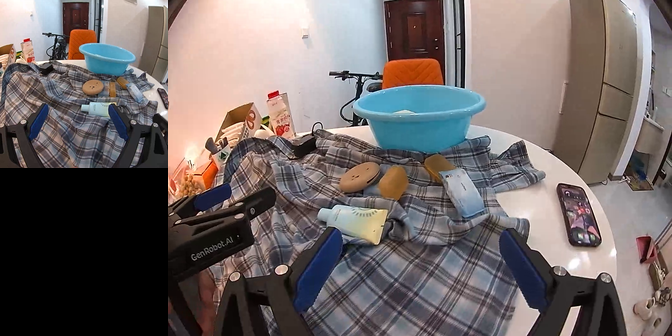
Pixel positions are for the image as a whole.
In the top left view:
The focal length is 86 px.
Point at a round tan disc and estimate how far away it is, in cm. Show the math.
Position in the image: (92, 87)
Endpoints: (82, 87), (103, 87)
Size in pixels = 103 - 82 = 21 px
Real size ~ 7.8 cm
Distance from the camera = focal length * real size / size in pixels = 86 * 7.8 / 21 = 31.9 cm
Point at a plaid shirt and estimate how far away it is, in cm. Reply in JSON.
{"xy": [50, 98], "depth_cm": 28.5}
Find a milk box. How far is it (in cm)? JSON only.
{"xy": [28, 52], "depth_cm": 40.8}
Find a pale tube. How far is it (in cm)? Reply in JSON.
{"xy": [97, 109], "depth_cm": 23.7}
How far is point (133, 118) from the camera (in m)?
0.220
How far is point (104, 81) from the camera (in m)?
0.341
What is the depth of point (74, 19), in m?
3.193
